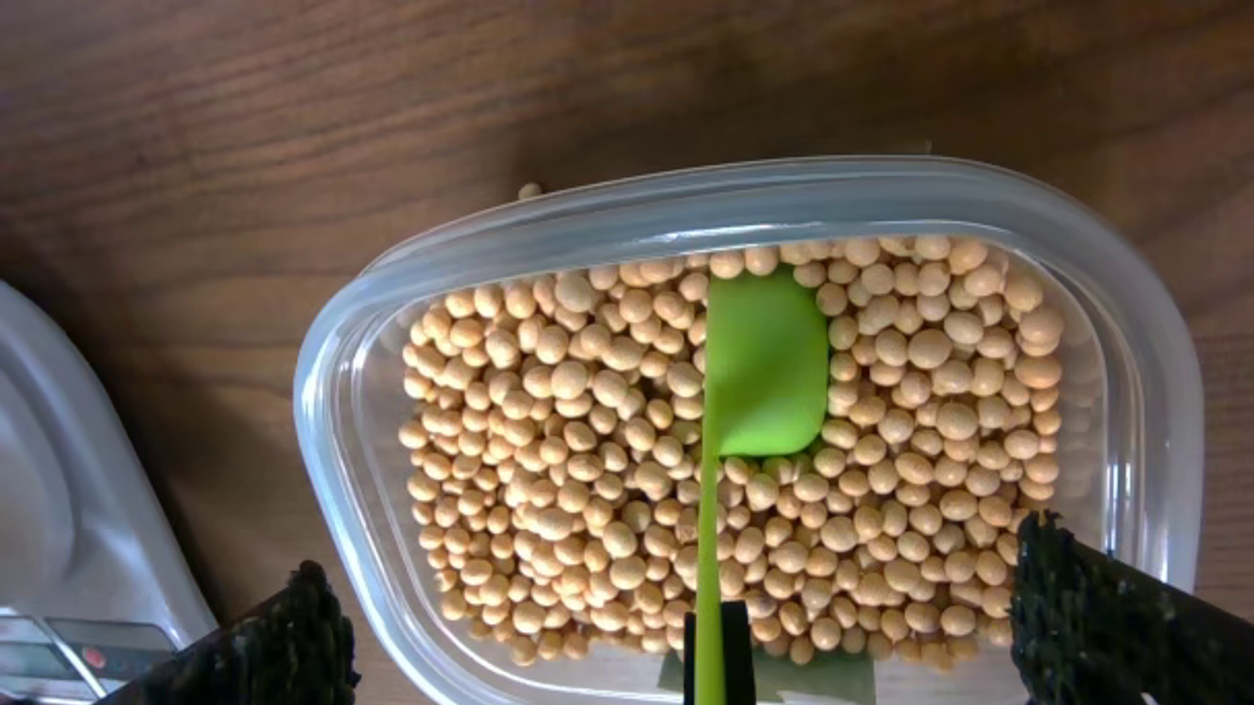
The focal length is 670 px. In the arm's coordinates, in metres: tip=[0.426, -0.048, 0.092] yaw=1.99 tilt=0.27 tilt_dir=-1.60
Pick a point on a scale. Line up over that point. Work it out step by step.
Scale: pixel (104, 606)
Going straight down, the gripper lands at: (714, 462)
Offset right in the picture: about -0.253 m
Offset up in the picture: about -0.114 m
Picture right, in the arm's axes = (cos(yaw), sin(yaw)) = (cos(1.99), sin(1.99)) = (-0.407, 0.913)
Picture up, in the arm's axes = (-sin(yaw), cos(yaw)) = (-0.913, -0.407)
Move = offset right * picture right + offset up * picture up = -0.253 * (-0.407, 0.913) + (-0.114) * (-0.913, -0.407) = (0.207, -0.185) m
New position = tip + move = (0.426, -0.048) + (0.207, -0.185) = (0.633, -0.233) m
Distance to move = sqrt(0.207^2 + (-0.185)^2) = 0.278 m
Lined up already (within 0.02 m)? 0.278 >= 0.02, so no
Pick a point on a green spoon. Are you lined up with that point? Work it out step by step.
Green spoon: pixel (769, 348)
Going straight down, the gripper lands at: (714, 462)
Offset right in the picture: about 0.010 m
Offset up in the picture: about 0.026 m
Picture right, in the arm's axes = (cos(yaw), sin(yaw)) = (cos(1.99), sin(1.99)) = (-0.407, 0.913)
Picture up, in the arm's axes = (-sin(yaw), cos(yaw)) = (-0.913, -0.407)
Move = offset right * picture right + offset up * picture up = 0.010 * (-0.407, 0.913) + 0.026 * (-0.913, -0.407) = (-0.028, -0.001) m
New position = tip + move = (0.426, -0.048) + (-0.028, -0.001) = (0.398, -0.049) m
Distance to move = sqrt((-0.028)^2 + (-0.001)^2) = 0.028 m
Lined up (within 0.02 m)? 0.028 >= 0.02, so no
